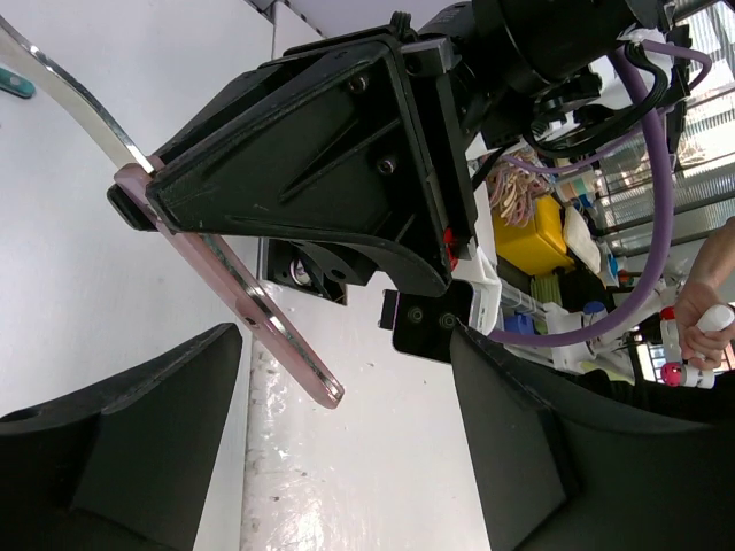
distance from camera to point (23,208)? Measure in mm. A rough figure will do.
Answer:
about 298 millimetres
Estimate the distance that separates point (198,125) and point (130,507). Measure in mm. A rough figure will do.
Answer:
about 100 millimetres
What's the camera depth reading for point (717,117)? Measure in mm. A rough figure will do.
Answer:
about 3646 millimetres
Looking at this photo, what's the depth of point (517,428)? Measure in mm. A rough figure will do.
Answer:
about 89 millimetres
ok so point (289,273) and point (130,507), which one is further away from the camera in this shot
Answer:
point (289,273)
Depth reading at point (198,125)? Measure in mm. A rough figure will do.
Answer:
about 131 millimetres
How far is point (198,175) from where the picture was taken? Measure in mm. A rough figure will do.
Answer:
about 110 millimetres
